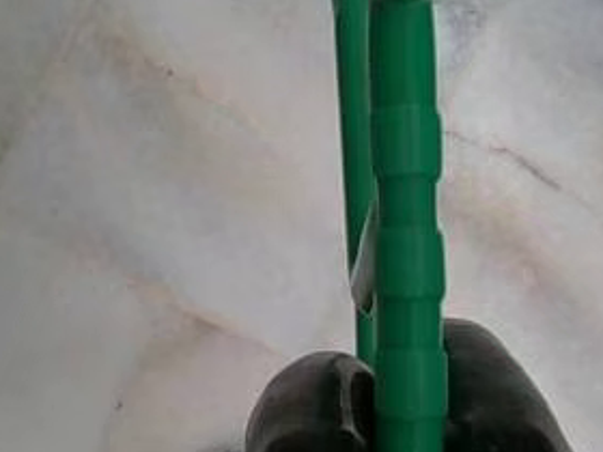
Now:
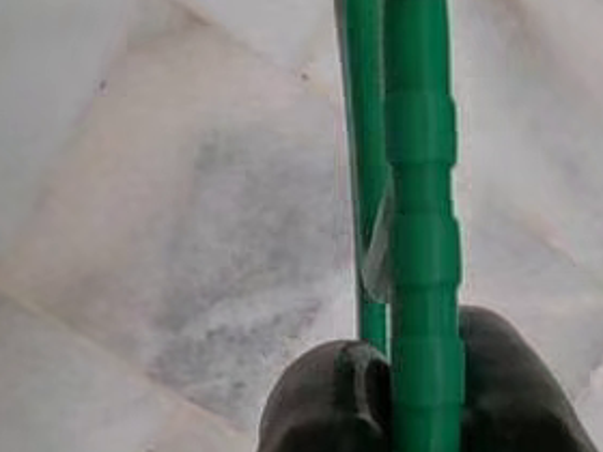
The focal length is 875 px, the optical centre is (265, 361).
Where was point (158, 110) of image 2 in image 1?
[176, 426]
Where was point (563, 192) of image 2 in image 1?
out of view
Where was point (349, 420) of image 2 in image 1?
on the gripper
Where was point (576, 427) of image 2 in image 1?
on the gripper
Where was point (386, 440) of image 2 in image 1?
on the gripper
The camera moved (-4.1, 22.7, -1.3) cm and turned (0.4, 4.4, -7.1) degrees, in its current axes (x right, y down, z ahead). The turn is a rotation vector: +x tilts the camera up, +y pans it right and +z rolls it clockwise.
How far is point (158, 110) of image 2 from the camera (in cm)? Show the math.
In image 1: (176, 426)
Lens distortion: small
With the camera's turn undone = (176, 426) rotated by (-0.4, -4.4, 7.1) degrees = (100, 417)
Shift in y = 417 - 110 = 307 px
Pixels from centre = 417 - 361 = 56 px
Depth = (focal length * move down - pixels from centre * move ahead) / shift = (875 * 22.7 - 56 * (-1.3)) / 307 = (19862.5 - (-72.8)) / 307 = 19935.3 / 307 = 64.9 cm
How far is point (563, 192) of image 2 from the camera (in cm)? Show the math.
In image 1: out of view, so can't triangulate
Depth ~ 67.9 cm
